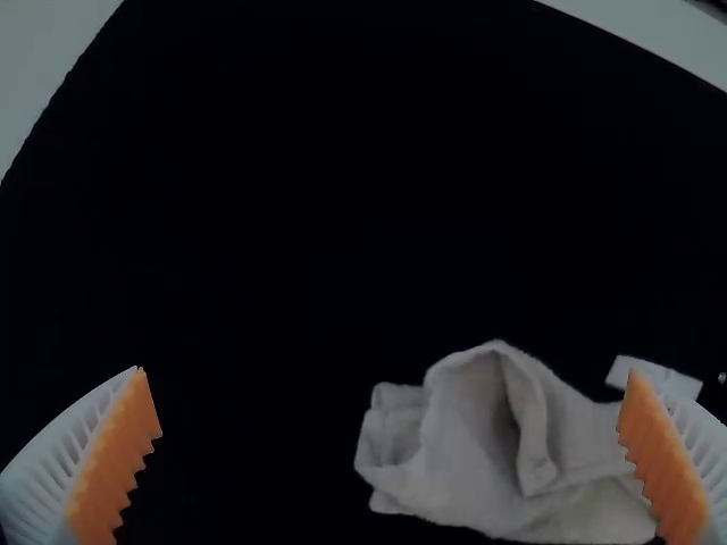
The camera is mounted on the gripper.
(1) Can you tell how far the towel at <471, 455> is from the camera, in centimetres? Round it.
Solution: 34 cm.
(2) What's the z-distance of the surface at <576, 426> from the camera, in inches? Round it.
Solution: 15 in.
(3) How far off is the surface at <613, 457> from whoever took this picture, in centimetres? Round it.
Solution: 37 cm.
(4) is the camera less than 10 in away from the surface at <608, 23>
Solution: Nope.
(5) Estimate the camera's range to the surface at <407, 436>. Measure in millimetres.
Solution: 353 mm.
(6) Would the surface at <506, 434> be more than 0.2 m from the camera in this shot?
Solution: Yep.
